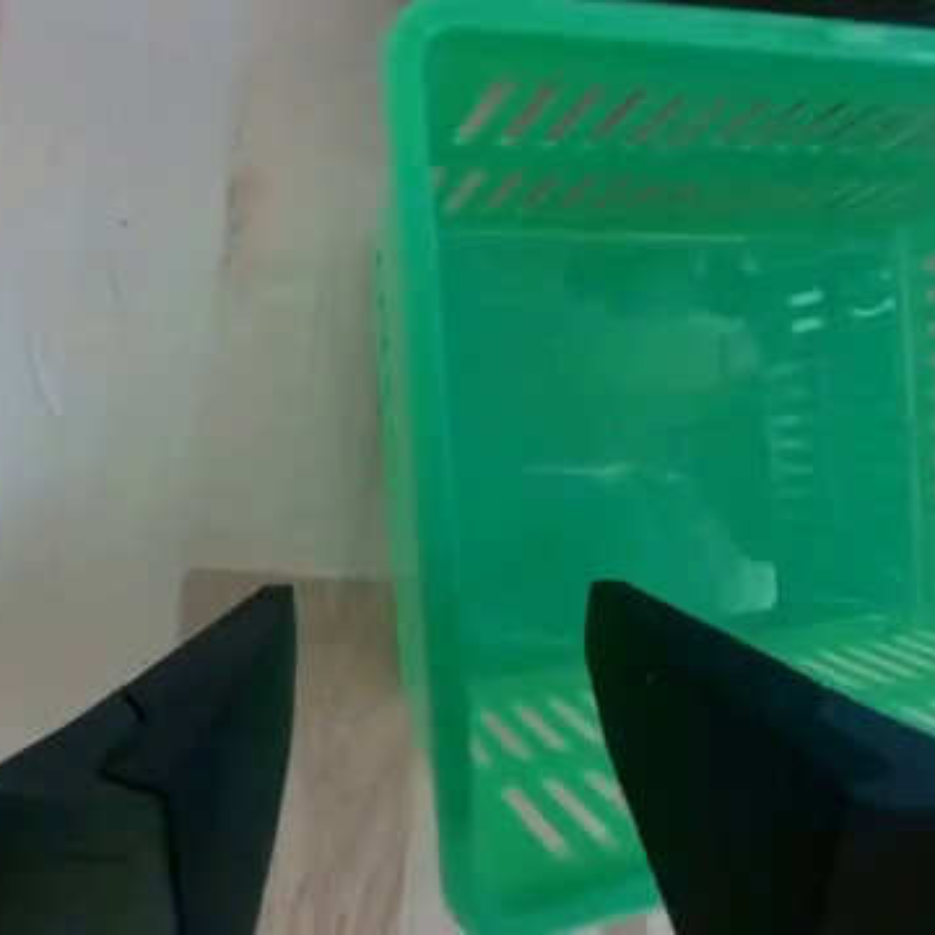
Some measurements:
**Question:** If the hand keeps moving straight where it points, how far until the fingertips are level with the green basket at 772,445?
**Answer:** 63 mm.

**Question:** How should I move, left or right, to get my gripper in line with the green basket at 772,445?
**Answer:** Right.

